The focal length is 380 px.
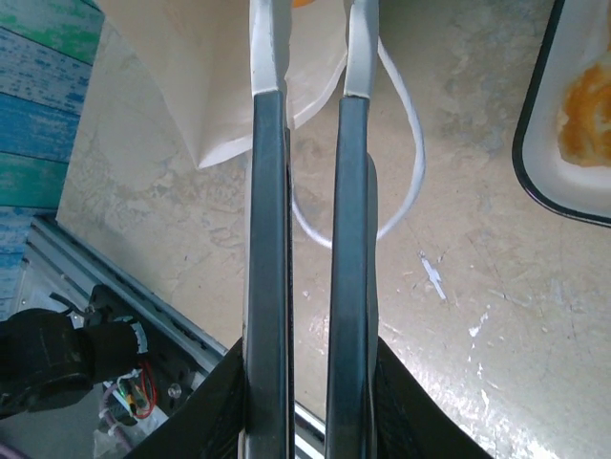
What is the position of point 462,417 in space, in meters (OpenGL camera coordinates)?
(0.110, -0.133, -0.260)

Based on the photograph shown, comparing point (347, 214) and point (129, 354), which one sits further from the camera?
point (129, 354)

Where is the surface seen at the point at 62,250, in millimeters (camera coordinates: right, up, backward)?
(-358, -33, -546)

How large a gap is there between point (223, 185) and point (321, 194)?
0.116 m

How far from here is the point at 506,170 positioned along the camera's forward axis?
0.253 m

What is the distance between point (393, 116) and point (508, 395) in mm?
216

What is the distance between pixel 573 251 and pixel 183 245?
352 millimetres

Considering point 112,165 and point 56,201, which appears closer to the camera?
point 112,165

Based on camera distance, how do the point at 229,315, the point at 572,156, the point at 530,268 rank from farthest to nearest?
the point at 229,315 → the point at 530,268 → the point at 572,156

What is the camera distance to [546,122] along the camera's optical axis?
0.227 metres

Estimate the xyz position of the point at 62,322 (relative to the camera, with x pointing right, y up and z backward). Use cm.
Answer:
(-23.4, -9.2, -35.6)

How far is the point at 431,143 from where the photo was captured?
280 millimetres

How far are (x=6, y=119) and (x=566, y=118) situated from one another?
657 mm

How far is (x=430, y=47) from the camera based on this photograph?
284 mm

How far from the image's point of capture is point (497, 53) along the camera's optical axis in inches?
10.19

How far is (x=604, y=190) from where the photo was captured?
220 millimetres

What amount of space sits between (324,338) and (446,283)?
111mm

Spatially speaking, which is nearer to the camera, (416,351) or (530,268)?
(530,268)

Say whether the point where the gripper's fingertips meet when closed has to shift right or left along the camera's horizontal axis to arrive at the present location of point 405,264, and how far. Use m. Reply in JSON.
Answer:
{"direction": "right", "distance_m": 0.075}

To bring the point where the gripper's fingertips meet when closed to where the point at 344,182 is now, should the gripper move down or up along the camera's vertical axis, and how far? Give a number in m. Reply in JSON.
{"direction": "up", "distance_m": 0.043}

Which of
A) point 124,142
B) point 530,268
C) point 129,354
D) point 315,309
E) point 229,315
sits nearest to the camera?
point 530,268

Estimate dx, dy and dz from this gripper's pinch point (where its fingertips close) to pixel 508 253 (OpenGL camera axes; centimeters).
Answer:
(13.5, 1.5, -15.4)

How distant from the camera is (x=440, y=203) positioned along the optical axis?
27.5cm

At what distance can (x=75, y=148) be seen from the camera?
0.540m

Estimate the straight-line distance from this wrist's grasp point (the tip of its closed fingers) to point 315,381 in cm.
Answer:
2.6

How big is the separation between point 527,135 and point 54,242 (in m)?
0.616

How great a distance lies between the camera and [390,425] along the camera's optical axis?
0.217ft
